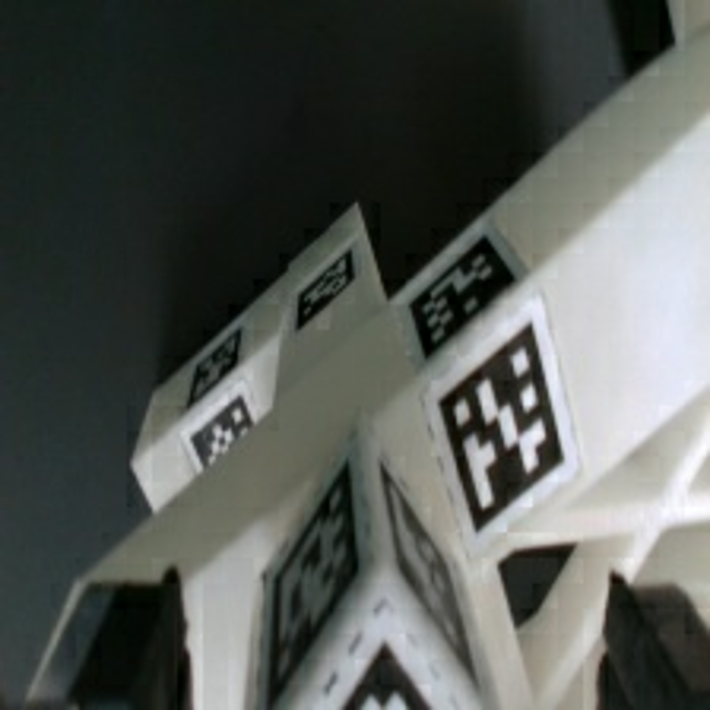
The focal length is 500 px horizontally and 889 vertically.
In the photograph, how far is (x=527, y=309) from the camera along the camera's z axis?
9.5 cm

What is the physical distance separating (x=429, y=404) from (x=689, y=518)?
2.53 inches

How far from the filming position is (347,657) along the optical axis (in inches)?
2.72

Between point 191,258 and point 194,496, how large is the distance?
3.27 inches

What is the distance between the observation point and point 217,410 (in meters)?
0.170

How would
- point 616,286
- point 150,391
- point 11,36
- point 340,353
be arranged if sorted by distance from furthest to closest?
point 150,391
point 11,36
point 340,353
point 616,286

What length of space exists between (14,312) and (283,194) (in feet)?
0.341

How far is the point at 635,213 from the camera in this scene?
3.67 inches

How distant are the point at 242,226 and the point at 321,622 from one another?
5.12 inches

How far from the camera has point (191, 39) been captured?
0.570 ft

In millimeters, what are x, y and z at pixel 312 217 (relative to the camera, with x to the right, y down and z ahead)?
(-18, -28, 190)

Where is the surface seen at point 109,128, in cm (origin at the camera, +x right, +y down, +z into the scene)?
(-8.9, -4.4, 17.8)

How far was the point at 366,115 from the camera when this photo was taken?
0.184 m

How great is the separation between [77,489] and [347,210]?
12.7 centimetres

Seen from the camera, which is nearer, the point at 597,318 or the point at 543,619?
the point at 597,318

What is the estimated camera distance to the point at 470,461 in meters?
0.101

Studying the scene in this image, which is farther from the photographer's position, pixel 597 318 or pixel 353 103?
pixel 353 103

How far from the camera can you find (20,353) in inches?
7.54

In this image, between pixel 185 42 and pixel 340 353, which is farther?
pixel 185 42

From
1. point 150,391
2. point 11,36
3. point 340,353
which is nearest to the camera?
point 340,353

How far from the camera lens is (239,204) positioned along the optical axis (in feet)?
0.612

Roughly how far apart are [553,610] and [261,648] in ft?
0.266

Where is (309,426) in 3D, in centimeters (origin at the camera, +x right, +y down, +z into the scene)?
(-1.1, 1.0, 11.1)
